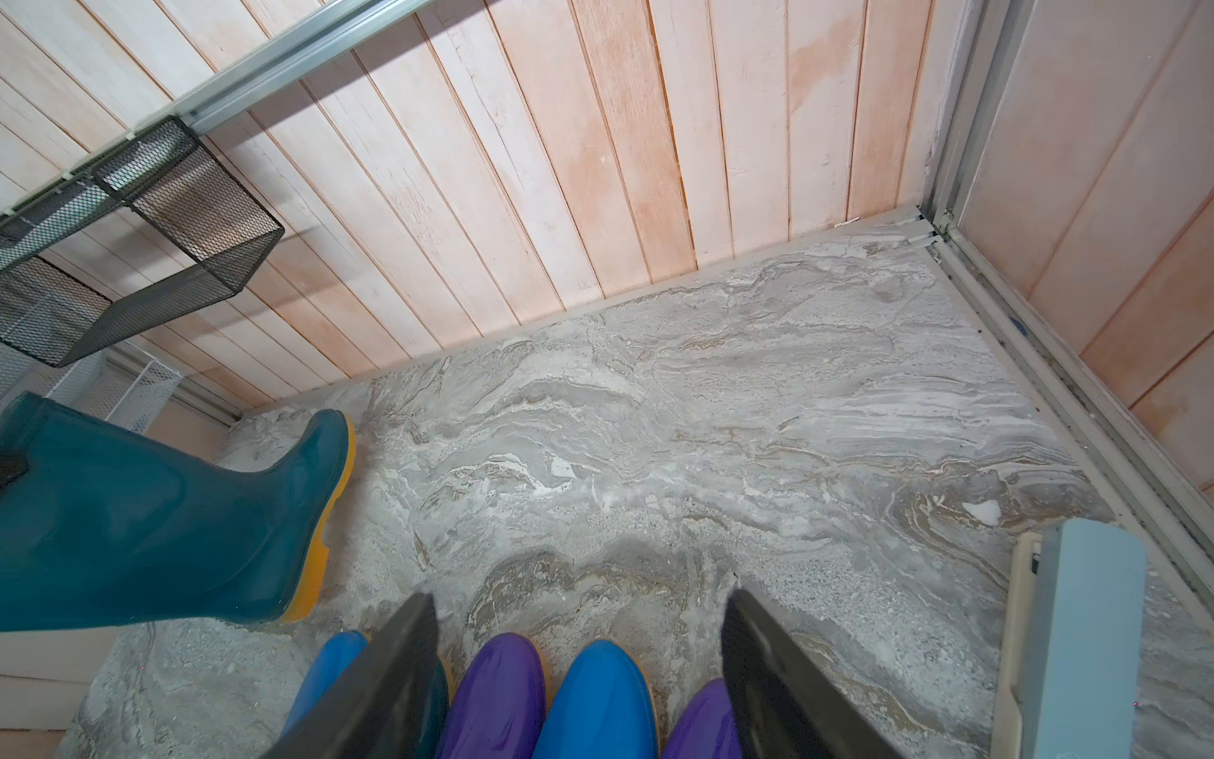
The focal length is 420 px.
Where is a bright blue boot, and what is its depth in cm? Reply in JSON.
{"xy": [600, 718], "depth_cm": 29.6}
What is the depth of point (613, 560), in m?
0.401
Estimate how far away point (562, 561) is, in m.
0.418
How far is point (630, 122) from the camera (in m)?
0.458
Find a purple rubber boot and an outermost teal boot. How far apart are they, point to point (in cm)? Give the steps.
Purple rubber boot: pixel (495, 718), depth ≈ 31.9 cm
Outermost teal boot: pixel (141, 533), depth ≈ 32.9 cm
Gap across the image ≈ 30.4 cm
Depth gap = 32.9 - 31.9 = 1.0 cm
Distance = sqrt(gap across the image^2 + depth gap^2) = sqrt(30.4^2 + 1.0^2) = 30.4 cm
